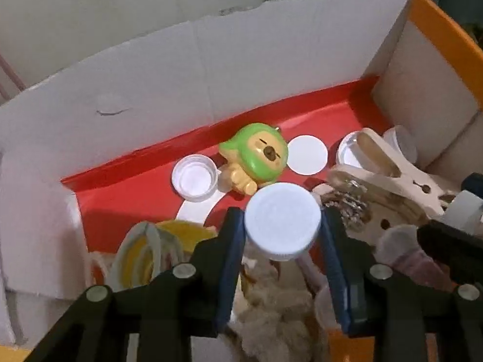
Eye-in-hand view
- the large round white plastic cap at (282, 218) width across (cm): 3
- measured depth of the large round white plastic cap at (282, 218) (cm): 11
